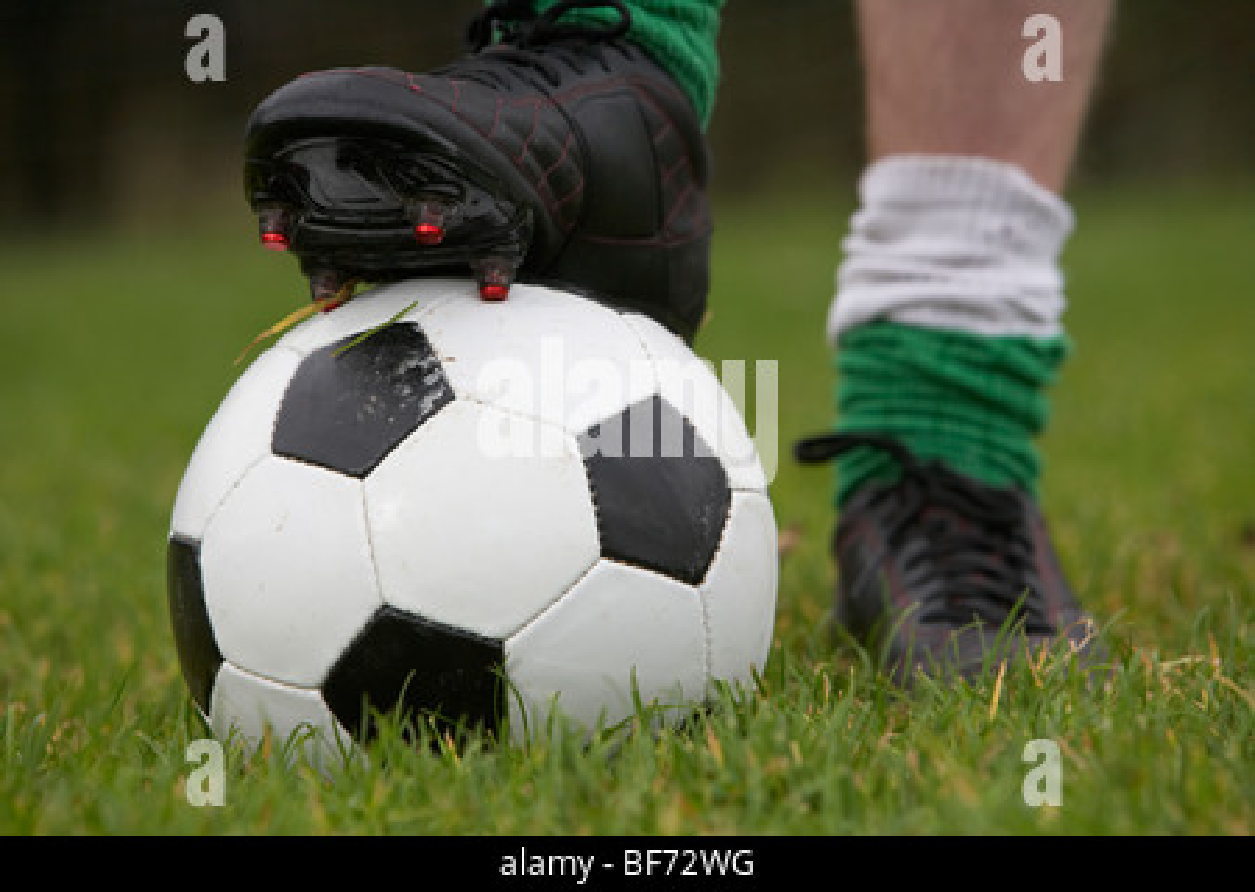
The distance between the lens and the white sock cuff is 38.7 inches.
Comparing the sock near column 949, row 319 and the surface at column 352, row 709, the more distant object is the sock near column 949, row 319.
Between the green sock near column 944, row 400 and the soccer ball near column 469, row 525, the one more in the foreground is the soccer ball.
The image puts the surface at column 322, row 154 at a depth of 31.5 inches.
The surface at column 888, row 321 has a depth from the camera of 39.7 inches.
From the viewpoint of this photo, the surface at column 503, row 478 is 30.9 inches away.
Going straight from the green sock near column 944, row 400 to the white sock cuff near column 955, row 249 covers 2.8 inches.
